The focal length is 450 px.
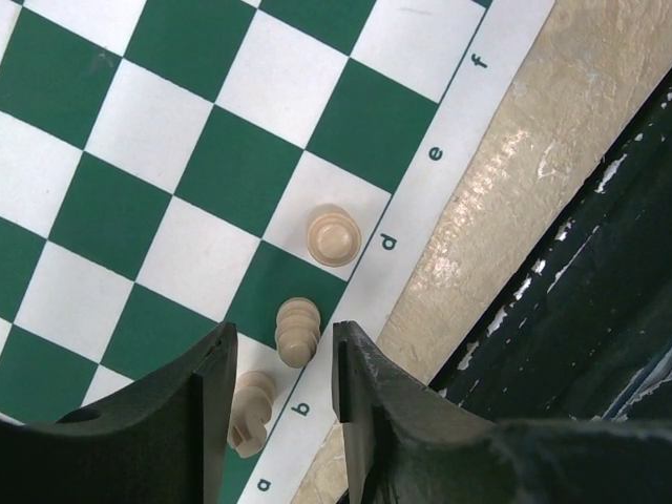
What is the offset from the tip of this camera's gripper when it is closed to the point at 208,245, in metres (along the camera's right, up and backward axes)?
(-0.034, 0.029, -0.022)

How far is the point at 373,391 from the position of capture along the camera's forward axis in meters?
0.091

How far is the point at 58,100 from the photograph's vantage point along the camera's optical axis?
159mm

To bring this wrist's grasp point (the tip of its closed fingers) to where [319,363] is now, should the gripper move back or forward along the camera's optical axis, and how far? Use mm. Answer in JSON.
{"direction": "forward", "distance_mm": 30}

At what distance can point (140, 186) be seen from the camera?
0.165 m

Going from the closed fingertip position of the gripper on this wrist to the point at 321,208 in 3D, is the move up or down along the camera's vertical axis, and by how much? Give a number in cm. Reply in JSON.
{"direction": "up", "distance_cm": 4.3}

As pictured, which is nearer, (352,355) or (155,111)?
(352,355)

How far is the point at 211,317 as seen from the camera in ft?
0.567

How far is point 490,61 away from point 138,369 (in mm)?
177

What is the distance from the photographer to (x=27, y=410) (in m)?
0.174

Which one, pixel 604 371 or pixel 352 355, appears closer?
pixel 352 355

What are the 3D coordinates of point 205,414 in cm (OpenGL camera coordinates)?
(-2.8, -3.5, -9.5)

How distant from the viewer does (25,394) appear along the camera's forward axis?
0.173m

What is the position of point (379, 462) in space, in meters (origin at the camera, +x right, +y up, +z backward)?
(0.006, -0.031, -0.067)

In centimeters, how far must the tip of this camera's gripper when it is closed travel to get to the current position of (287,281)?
3.0

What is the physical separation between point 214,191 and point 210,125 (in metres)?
0.024

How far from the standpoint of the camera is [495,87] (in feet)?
0.549

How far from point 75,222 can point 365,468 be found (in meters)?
0.143

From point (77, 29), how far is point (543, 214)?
0.185 metres

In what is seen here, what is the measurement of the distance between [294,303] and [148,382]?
0.271ft

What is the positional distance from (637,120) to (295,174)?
0.129 m

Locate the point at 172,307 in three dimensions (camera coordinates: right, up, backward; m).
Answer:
(-0.063, -0.021, -0.172)

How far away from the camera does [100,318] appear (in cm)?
17.1

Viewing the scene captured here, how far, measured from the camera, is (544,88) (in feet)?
0.555

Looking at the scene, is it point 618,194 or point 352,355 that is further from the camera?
point 618,194
